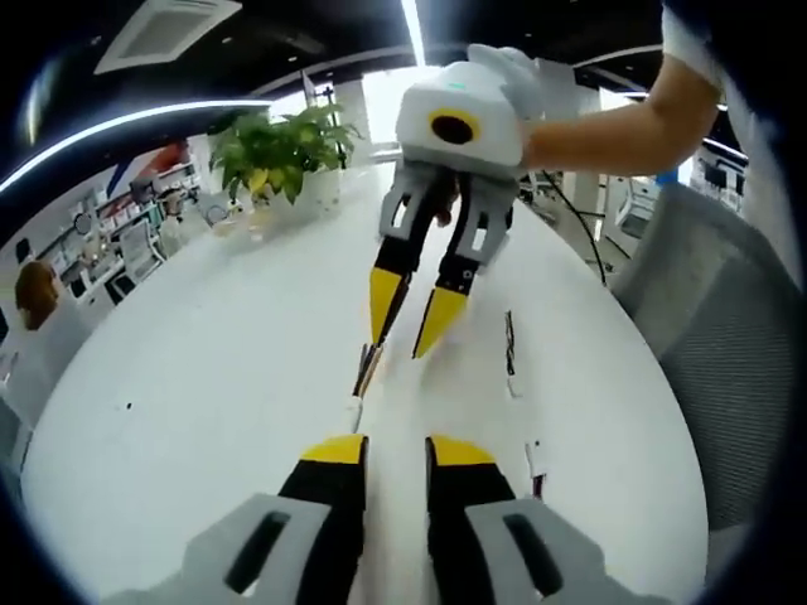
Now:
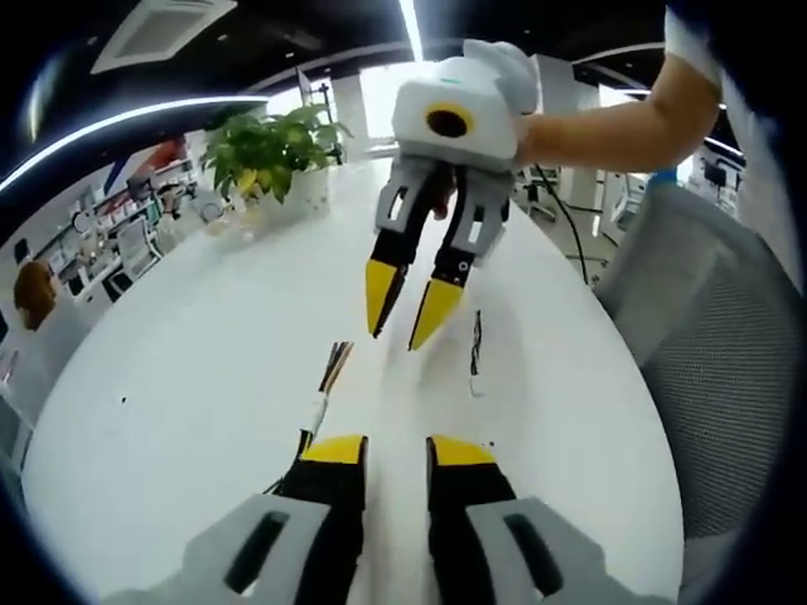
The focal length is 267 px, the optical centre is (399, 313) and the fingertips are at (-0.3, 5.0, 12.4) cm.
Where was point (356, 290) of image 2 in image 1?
[361, 297]
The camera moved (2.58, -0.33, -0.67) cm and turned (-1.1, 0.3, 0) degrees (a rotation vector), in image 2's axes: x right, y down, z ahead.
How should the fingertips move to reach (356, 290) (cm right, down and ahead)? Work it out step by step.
Same point in image 1: (361, 297)
Lens distortion: small
Without the rotation = (361, 297) rotated by (1.1, -0.3, 0) degrees = (360, 292)
Shift in x = 360 - 356 = 4 px, too small to triangulate
Depth by eye ≈ 31.7 cm
Right of the camera = (x - centre x) * depth / focal length = (356 - 399) * 31.7 / 267 = -5.1 cm
Down from the camera = (y - centre y) * depth / focal length = (290 - 313) * 31.7 / 267 = -2.7 cm
Offset = (right, down, depth) - fingertips = (-5.1, -2.7, 31.7) - (-0.3, 5.0, 12.4) = (-4.8, -7.7, 19.3) cm
Would the fingertips close on that exact spot? no
